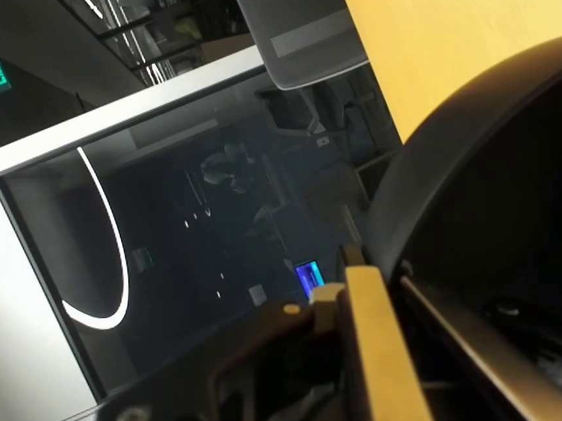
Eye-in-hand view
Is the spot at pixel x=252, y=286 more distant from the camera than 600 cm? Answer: no
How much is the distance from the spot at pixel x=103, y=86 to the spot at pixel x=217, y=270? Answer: 199 cm
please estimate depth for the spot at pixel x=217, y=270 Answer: 399 cm
